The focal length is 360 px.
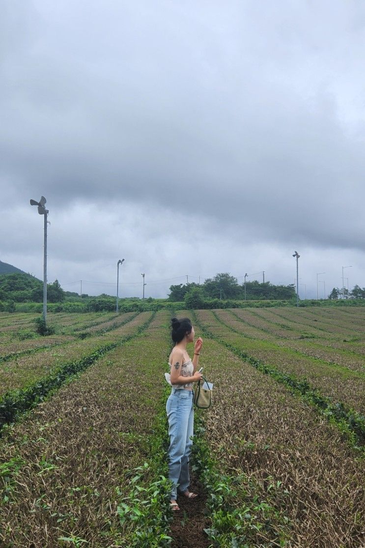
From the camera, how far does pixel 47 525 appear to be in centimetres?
344

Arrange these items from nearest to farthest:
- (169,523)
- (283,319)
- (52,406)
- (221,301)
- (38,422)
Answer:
(169,523), (38,422), (52,406), (283,319), (221,301)

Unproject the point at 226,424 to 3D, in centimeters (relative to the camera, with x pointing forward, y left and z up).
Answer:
(633, -77, -263)

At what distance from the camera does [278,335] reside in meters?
33.6

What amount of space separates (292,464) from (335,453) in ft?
3.20

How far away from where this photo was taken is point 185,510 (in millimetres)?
4938

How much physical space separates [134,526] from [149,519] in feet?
0.62

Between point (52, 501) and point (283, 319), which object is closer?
point (52, 501)

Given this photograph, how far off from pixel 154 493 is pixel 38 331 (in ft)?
96.3

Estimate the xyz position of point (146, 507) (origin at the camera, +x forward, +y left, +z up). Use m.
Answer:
(3.73, 0.37, -2.41)

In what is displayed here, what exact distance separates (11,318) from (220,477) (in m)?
53.3

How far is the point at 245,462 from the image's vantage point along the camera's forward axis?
4.90 meters

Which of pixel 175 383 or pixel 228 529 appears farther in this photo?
pixel 175 383

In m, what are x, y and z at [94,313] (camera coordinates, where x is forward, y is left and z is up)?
(66.44, 16.22, -7.30)

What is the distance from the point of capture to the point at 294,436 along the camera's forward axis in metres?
5.77

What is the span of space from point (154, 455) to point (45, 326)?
2829 centimetres

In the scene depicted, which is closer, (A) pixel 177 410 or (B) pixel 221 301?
(A) pixel 177 410

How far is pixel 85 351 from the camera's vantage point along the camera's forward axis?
1833 cm

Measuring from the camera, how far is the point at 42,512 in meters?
3.60

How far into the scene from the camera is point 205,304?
74.9m

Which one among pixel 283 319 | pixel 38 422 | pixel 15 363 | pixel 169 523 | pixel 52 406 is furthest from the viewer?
pixel 283 319

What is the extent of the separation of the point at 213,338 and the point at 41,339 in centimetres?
1405

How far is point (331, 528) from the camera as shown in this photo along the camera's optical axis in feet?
11.0
